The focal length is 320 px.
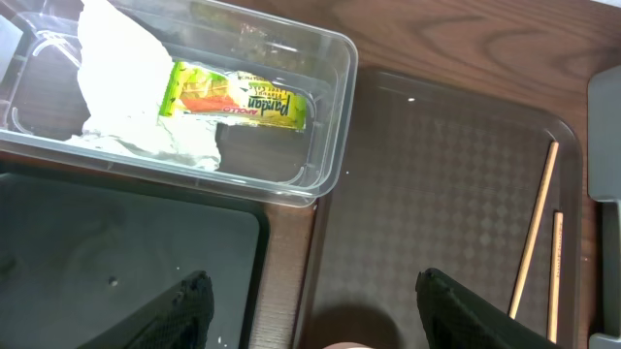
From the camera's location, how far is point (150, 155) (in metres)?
0.30

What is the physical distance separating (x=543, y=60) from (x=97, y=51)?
0.51 metres

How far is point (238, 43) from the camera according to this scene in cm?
30.6

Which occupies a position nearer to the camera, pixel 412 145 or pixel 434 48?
pixel 412 145

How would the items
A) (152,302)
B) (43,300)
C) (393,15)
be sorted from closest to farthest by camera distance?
(152,302), (43,300), (393,15)

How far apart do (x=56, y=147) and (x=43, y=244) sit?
0.434 ft

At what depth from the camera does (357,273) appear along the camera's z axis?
32.4 centimetres

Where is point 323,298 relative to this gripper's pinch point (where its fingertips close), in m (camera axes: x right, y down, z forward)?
(0.012, 0.089, 0.220)

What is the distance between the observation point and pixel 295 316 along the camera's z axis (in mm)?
309

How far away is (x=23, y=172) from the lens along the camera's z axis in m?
0.29

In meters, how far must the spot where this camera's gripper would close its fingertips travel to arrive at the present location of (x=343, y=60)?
0.21

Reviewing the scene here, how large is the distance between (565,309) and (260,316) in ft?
1.09

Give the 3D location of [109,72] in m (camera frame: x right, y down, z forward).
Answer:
(-0.186, -0.094, 0.285)

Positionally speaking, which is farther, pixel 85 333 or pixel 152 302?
pixel 85 333

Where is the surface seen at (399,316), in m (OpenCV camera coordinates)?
(0.089, 0.145, 0.323)

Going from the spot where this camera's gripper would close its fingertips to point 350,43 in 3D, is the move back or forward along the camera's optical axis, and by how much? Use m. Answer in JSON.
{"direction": "forward", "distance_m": 0.152}

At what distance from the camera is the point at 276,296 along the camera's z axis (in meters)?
0.31

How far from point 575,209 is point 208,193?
1.374 feet

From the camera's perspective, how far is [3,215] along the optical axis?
0.944 feet

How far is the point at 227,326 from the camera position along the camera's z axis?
11.75 inches

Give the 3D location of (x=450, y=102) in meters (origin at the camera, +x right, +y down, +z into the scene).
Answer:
(0.163, -0.087, 0.371)

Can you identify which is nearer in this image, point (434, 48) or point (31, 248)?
point (31, 248)

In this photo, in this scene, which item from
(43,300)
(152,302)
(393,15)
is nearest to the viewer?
(152,302)

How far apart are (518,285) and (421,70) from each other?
26.7 cm

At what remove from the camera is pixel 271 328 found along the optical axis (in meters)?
0.30

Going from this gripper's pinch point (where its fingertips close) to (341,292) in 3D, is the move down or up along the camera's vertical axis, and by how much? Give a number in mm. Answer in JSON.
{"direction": "down", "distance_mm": 84}

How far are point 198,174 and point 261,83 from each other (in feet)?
0.47
